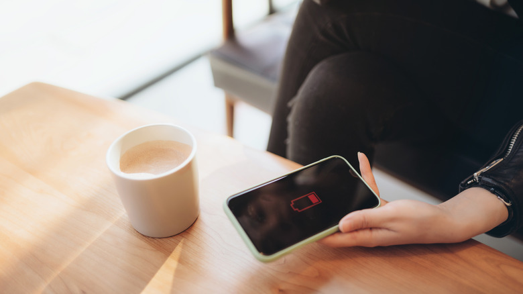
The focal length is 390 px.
The cup rim: how long in cm? Leave out the unit. 8.0
Check whether the width of the white ceramic cup is under 20 cm. yes
the green phone case how wide
Measure in cm. Leave out the unit. 6.7
With the gripper opened to 4 cm, will the smartphone fit between the fingers? no
how far away is the cup rim from the camera in this shot
Measure in cm. Leave out the unit. 34.2
The white ceramic cup — depth in cm? Leave out the unit. 34.4
